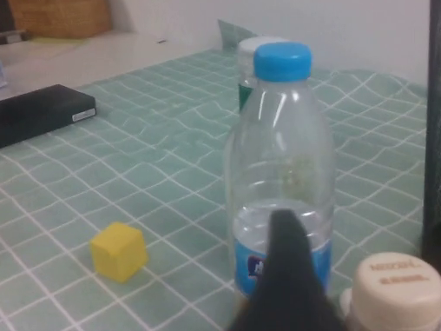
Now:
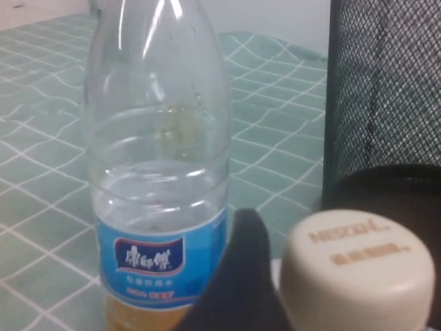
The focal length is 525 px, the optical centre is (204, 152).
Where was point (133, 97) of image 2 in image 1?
[266, 159]
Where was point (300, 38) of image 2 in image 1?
[419, 79]
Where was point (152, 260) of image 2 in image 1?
hidden
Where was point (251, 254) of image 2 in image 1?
on the gripper
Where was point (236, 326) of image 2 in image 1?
on the gripper
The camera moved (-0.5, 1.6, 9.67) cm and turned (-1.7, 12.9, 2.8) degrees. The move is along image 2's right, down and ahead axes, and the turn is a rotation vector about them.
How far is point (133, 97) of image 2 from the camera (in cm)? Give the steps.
Match in image 1: (266, 159)
Lens distortion: small
Corrected for the turn = (266, 159) rotated by (1.7, -12.9, -2.8) degrees = (147, 143)
Shift in y = 143 - 97 = 46 px
Pixels from centre = 143 - 152 = -9 px
Depth = (focal length * move down - pixels from centre * move ahead) / shift = (525 * 1.6 - (-9) * 9.67) / 46 = (840 - (-87.03)) / 46 = 927.03 / 46 = 20.2 cm
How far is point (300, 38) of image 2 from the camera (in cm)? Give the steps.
Match in image 1: (419, 79)
Lens distortion: small
Corrected for the turn = (419, 79) rotated by (1.7, -12.9, -2.8) degrees = (287, 61)
Shift in y = 61 - 38 = 23 px
Pixels from centre = 61 - 152 = -91 px
Depth = (focal length * move down - pixels from centre * move ahead) / shift = (525 * 1.6 - (-91) * 9.67) / 23 = (840 - (-879.97)) / 23 = 1719.97 / 23 = 74.8 cm
